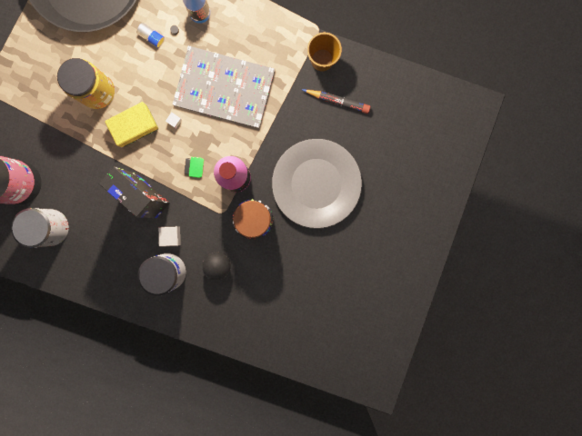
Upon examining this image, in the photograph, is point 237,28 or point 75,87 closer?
point 75,87

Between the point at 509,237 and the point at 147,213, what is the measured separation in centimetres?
123.0

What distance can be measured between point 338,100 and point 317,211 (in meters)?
0.226

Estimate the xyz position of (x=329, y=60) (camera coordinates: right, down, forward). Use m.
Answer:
(0.078, -0.319, 1.366)

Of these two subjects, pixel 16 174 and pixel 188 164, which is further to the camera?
pixel 188 164

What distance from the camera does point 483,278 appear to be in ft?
6.736

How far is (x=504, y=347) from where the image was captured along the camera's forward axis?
2.051 meters

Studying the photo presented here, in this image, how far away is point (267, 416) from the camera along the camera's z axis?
1322 millimetres

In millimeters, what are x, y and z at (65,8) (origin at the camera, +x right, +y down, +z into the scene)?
(-457, -424, 1365)

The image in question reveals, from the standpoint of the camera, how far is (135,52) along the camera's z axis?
1.369 m

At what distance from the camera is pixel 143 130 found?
1.328 metres

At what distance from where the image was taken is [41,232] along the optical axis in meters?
1.257

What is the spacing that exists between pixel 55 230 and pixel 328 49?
0.641 metres

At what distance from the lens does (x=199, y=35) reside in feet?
4.491

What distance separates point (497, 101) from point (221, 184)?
1.935 feet

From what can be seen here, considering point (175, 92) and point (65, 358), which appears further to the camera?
point (175, 92)

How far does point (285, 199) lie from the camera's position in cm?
135.5
